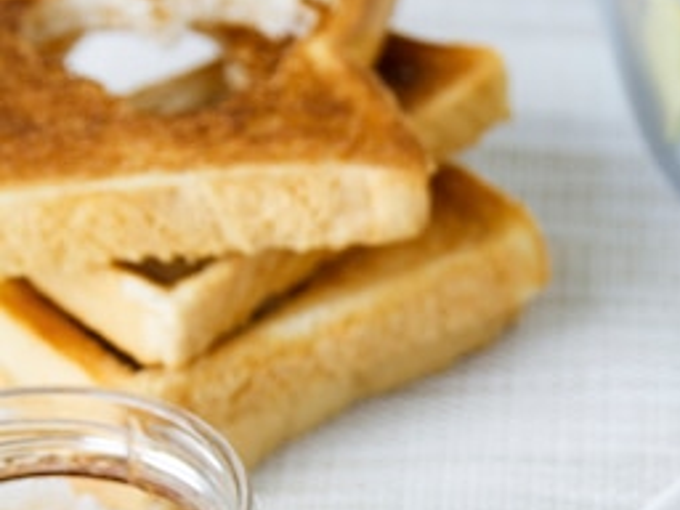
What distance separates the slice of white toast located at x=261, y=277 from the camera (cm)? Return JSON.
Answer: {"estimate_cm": 62.9}
